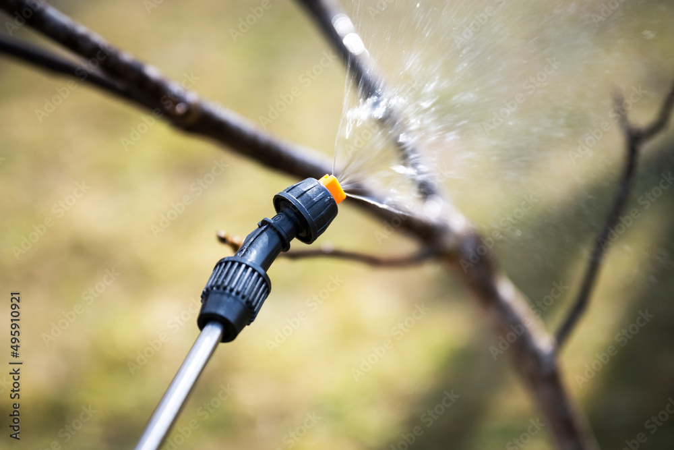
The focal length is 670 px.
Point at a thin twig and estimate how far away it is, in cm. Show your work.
Position in the image: (342, 254)
Endpoints: (219, 240), (435, 254)
Span in pixels = sqrt((435 - 219)^2 + (254 - 240)^2) = 216 px
Physical span ≈ 14.7 cm
Depth = focal length * physical span / span in pixels = 670 * 14.7 / 216 = 45.6 cm
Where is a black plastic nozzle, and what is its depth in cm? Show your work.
Position in the image: (260, 252)
Endpoints: (202, 328), (322, 185)
Span in pixels = sqrt((322 - 202)^2 + (328 - 185)^2) = 187 px
Physical span ≈ 8.6 cm
Depth = focal length * physical span / span in pixels = 670 * 8.6 / 187 = 30.8 cm
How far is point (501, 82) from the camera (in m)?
0.455
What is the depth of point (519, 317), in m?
0.518
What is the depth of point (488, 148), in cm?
47.0
